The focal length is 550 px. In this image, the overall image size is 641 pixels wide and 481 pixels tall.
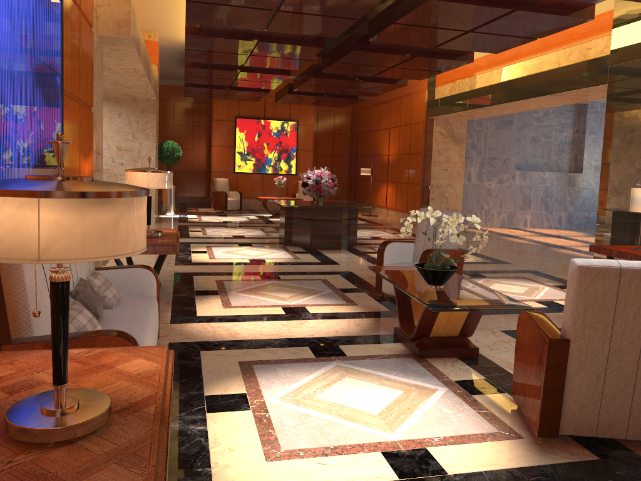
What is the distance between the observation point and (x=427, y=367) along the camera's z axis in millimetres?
3853

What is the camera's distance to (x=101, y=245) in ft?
4.45

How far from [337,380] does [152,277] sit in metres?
1.55

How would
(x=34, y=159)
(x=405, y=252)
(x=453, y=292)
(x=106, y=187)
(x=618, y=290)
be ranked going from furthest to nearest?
(x=405, y=252) → (x=453, y=292) → (x=34, y=159) → (x=618, y=290) → (x=106, y=187)

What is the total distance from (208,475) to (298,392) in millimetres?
1005

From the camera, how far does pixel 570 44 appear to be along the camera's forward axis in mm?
8938

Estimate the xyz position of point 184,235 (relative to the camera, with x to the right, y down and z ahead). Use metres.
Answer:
(-2.59, 0.32, 10.58)

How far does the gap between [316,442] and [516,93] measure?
900 centimetres

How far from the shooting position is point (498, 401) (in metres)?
3.32

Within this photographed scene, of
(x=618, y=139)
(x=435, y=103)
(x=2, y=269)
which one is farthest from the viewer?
(x=435, y=103)

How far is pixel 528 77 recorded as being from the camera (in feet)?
32.5

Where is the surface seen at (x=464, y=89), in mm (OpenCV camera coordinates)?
(3205, -2851, 12322)

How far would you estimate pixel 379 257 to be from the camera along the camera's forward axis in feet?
19.7

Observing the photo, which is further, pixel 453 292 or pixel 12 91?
pixel 453 292

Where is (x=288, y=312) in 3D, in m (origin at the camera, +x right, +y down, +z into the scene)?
(-0.30, 0.88, 5.18)

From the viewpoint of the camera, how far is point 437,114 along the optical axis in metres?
13.4

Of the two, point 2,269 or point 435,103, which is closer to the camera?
point 2,269

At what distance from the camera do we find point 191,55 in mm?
9890

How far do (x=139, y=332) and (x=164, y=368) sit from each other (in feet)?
4.08

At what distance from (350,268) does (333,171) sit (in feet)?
42.7

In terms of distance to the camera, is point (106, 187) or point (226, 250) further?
point (226, 250)

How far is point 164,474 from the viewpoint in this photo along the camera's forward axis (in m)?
1.37

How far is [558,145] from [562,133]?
1.13 ft
